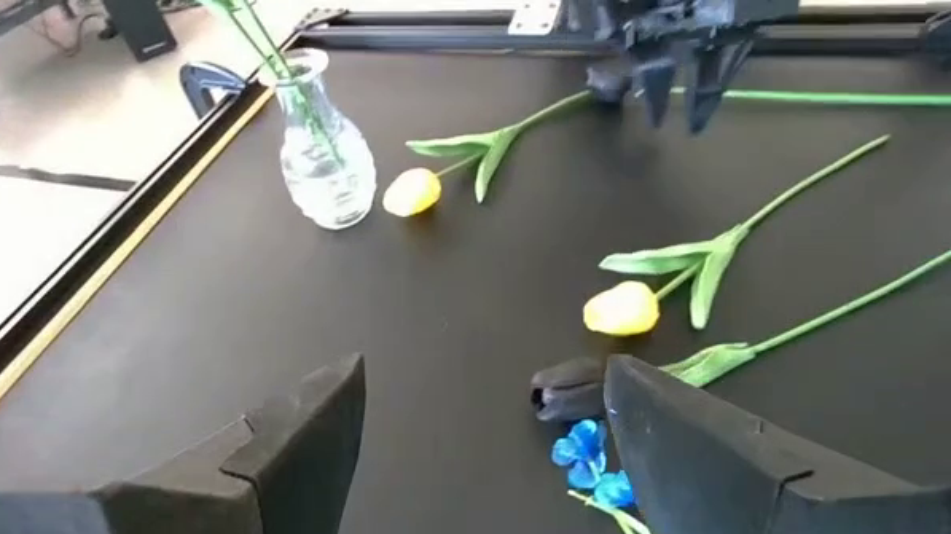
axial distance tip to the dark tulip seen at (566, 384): 153 millimeters
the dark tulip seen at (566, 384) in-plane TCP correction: 56 millimeters to the right, 90 millimeters down
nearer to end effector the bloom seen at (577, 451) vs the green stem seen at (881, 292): the bloom
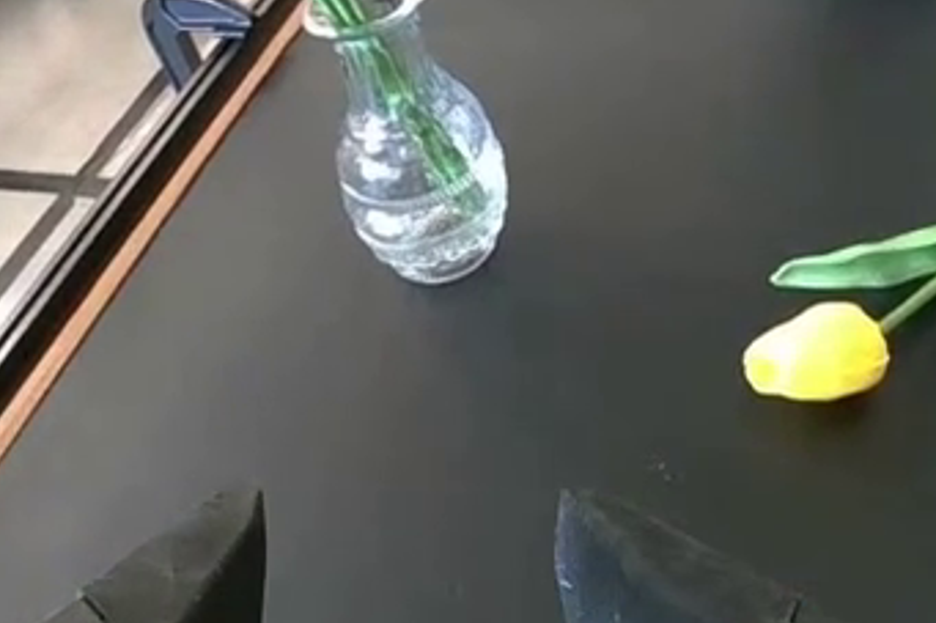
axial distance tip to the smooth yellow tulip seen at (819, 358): 192 millimeters
